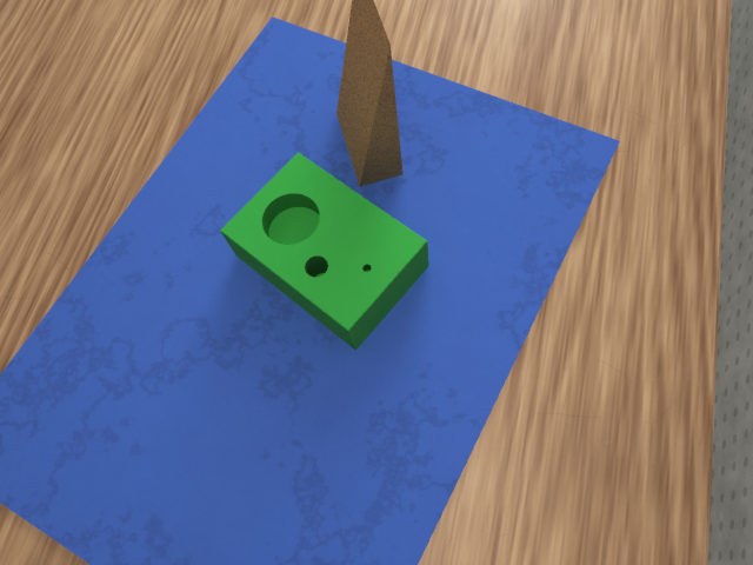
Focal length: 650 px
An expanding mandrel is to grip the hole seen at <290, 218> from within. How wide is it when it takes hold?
around 3.2 cm
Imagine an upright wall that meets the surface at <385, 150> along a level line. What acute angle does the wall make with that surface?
around 0°
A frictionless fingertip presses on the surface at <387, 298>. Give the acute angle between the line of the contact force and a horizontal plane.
around 0°
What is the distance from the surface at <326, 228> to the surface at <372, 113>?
around 6.6 cm
